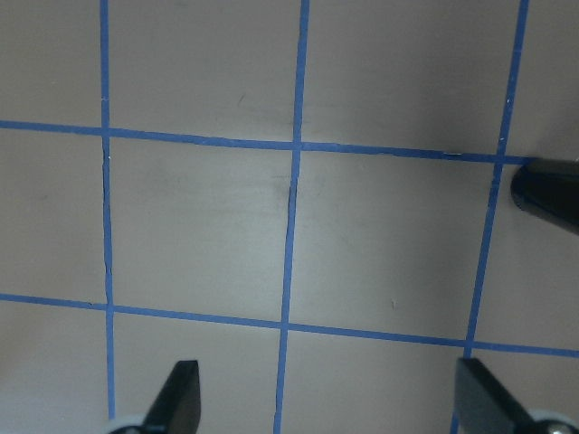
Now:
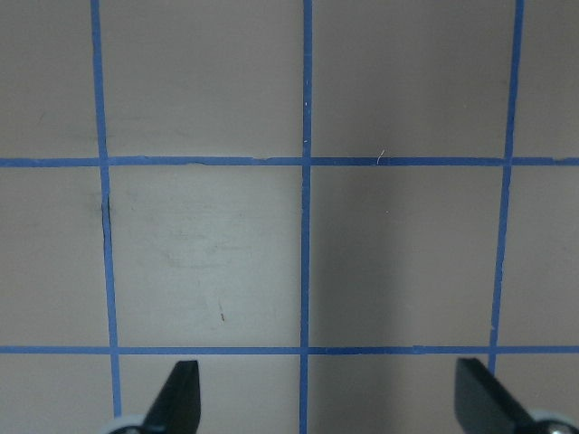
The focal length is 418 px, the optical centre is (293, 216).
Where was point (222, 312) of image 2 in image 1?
[392, 299]
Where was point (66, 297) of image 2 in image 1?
[245, 272]
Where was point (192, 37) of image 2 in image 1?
[400, 27]
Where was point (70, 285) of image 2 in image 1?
[250, 261]
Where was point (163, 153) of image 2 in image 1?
[355, 141]
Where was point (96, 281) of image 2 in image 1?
[275, 260]
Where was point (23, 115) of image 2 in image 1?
[225, 96]
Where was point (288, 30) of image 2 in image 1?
[500, 24]
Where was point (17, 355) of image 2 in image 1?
[193, 321]
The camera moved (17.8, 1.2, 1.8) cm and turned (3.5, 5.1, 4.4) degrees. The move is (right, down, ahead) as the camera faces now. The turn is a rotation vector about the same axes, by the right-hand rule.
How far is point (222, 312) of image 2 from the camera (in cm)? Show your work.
Same point in image 1: (392, 299)
Lens distortion: small
Without the rotation = (392, 299) rotated by (-3.5, -5.1, -4.4) degrees = (361, 318)
Disparity in x = 361 - 222 = 139 px
Pixels from centre = 361 - 293 = 68 px
Depth = (focal length * move right - pixels from centre * move ahead) / disparity = (418 * 17.8 - 68 * 1.8) / 139 = (7440.4 - 122.4) / 139 = 7318 / 139 = 52.6 cm
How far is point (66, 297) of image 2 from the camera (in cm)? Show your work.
Same point in image 1: (245, 272)
Lens distortion: small
Without the rotation = (245, 272) rotated by (-3.5, -5.1, -4.4) degrees = (212, 304)
Disparity in x = 212 - 66 = 146 px
Pixels from centre = 212 - 293 = -81 px
Depth = (focal length * move right - pixels from centre * move ahead) / disparity = (418 * 17.8 - (-81) * 1.8) / 146 = (7440.4 - (-145.8)) / 146 = 7586.2 / 146 = 52.0 cm
